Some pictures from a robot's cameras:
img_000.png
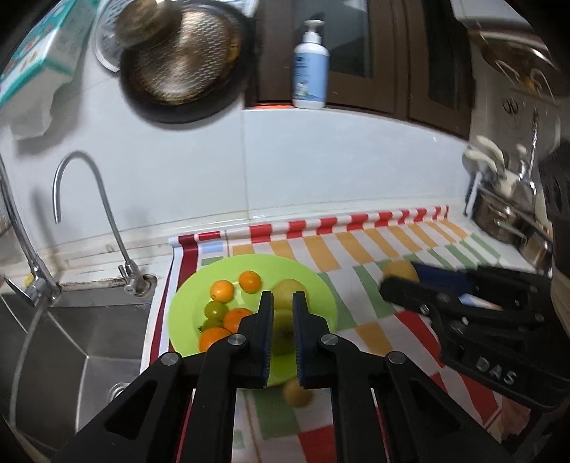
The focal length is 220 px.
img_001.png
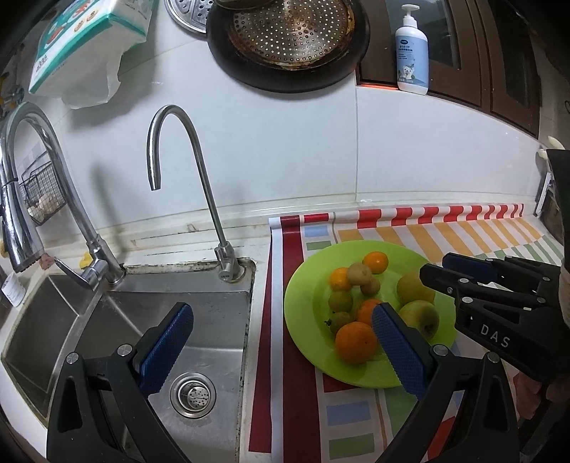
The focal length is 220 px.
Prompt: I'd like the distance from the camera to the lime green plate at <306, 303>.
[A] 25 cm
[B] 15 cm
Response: A

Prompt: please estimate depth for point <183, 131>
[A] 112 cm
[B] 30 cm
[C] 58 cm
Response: B

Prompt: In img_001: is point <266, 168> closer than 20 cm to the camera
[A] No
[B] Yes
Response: A

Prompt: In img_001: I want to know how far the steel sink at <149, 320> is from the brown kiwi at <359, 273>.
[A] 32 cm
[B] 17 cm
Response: A

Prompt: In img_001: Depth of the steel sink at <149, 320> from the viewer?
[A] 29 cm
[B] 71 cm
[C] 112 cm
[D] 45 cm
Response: A

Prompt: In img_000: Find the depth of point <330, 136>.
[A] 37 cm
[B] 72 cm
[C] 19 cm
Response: A

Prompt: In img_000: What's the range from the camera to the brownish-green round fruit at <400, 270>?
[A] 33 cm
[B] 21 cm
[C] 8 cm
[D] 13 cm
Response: D

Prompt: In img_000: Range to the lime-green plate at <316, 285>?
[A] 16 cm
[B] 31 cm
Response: B

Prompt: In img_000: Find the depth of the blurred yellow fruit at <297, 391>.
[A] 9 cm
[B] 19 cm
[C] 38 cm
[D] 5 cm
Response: B

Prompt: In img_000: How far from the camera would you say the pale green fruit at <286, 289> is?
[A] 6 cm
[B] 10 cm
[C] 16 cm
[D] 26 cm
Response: D

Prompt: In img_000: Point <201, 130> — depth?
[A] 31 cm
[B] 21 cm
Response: A

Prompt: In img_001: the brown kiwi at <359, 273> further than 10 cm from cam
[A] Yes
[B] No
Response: A

